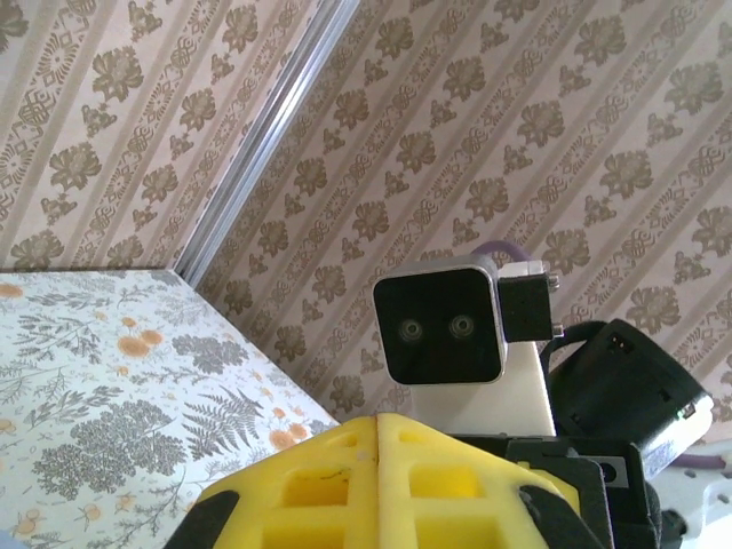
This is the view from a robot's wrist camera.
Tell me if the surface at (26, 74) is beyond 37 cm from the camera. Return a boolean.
true
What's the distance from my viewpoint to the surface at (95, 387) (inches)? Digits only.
19.8
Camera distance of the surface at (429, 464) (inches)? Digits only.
2.8
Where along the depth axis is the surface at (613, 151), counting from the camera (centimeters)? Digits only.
63.5
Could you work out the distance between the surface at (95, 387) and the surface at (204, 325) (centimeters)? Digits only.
24.7
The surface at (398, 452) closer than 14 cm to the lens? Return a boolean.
true
